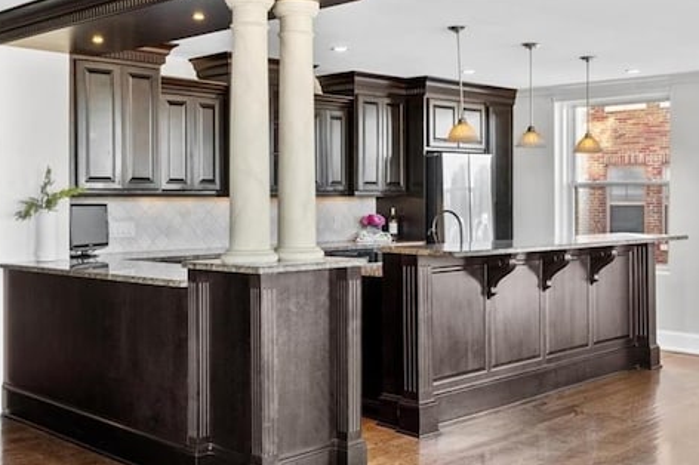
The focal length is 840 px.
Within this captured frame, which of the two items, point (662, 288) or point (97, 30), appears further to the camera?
point (662, 288)

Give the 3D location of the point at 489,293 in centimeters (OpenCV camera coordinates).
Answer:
(89, 39, 537)

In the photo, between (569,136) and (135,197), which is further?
(569,136)

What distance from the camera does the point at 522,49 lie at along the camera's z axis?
6.38 m

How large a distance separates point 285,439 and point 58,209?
2.53 metres

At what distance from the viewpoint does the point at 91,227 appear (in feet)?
18.9

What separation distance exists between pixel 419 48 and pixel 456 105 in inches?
80.2

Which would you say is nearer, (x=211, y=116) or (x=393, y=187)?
(x=211, y=116)

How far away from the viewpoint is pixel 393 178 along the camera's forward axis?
8.05 meters

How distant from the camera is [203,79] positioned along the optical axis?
275 inches

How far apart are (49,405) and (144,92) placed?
2290 millimetres

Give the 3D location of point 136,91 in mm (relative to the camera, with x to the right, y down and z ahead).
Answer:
(-1516, -1010, 5987)

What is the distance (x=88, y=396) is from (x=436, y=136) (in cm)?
447

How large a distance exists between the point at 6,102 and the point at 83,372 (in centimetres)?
178

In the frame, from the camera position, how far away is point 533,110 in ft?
29.1

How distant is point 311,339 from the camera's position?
3948 millimetres

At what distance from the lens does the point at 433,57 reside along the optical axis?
6710 mm

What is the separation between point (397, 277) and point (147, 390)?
158 centimetres

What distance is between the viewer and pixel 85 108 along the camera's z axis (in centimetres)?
563

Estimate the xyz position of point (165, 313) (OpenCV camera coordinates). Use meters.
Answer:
(-0.90, 0.39, 4.14)

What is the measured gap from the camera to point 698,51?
647 cm

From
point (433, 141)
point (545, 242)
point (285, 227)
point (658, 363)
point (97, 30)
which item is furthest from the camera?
point (433, 141)

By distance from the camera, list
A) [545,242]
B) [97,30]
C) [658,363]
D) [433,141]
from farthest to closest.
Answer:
[433,141], [658,363], [545,242], [97,30]
